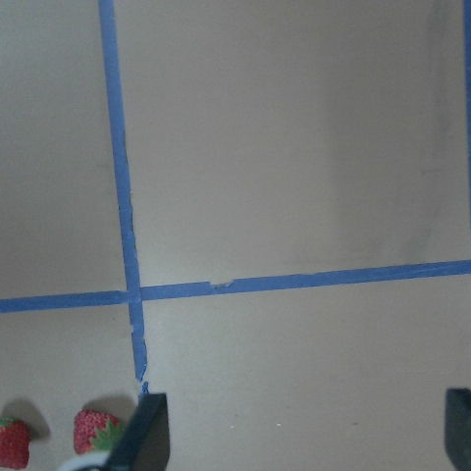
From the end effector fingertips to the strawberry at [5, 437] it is 25.4cm.
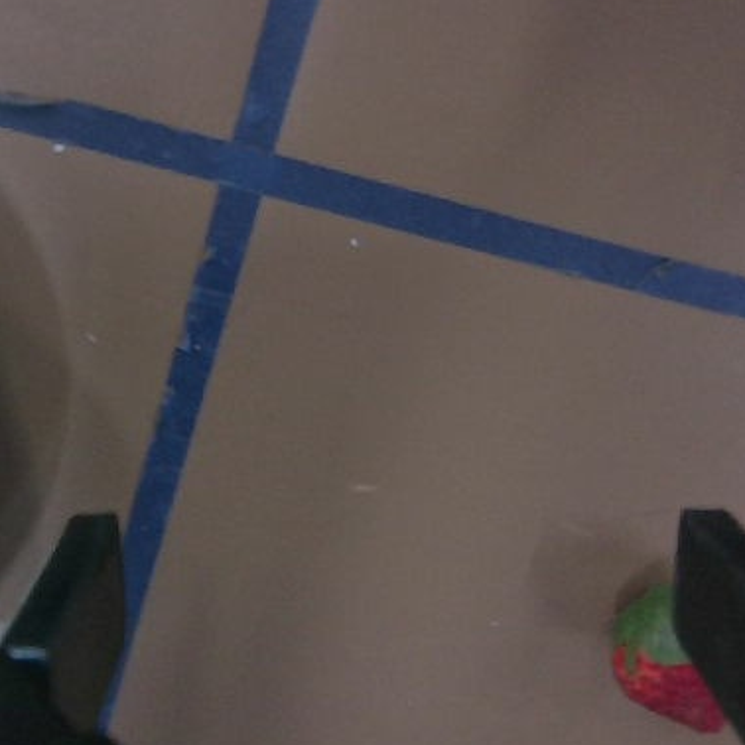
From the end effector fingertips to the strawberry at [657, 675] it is 11.2cm.
